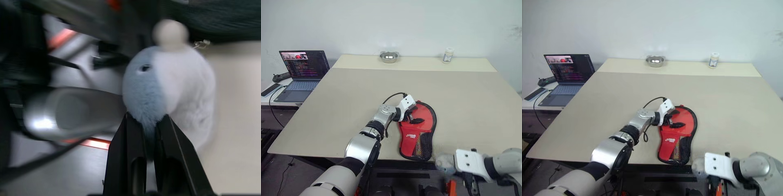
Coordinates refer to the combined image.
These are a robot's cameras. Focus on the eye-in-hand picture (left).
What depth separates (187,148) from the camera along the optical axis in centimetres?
6.6

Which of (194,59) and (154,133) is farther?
(194,59)

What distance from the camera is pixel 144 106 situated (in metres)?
0.077

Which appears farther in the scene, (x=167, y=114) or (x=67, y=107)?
(x=67, y=107)

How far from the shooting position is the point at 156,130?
73 mm

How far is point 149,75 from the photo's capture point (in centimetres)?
8.3

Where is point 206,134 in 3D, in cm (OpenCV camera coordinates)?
(5.3, 2.5, 10.9)

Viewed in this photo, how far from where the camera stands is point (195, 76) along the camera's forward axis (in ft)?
0.334

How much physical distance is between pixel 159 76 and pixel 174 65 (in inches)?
0.72

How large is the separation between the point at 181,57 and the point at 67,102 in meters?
0.190

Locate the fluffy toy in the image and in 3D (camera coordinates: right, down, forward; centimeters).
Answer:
[171, 81], at (2.5, -0.9, 9.1)

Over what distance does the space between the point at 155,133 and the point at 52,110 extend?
0.634 ft

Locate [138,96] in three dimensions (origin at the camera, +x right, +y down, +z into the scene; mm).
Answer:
(5, -1, 80)

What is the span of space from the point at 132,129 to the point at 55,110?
0.612 feet

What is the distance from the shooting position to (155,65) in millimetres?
85

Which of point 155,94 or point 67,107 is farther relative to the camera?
point 67,107

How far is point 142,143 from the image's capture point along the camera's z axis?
6.9 centimetres

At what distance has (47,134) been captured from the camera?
22.9 centimetres
